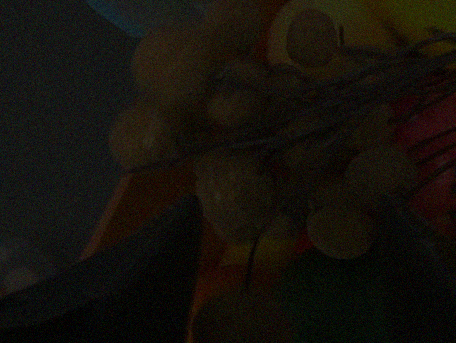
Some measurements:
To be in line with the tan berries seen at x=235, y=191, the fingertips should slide 1.6 centimeters to the left.
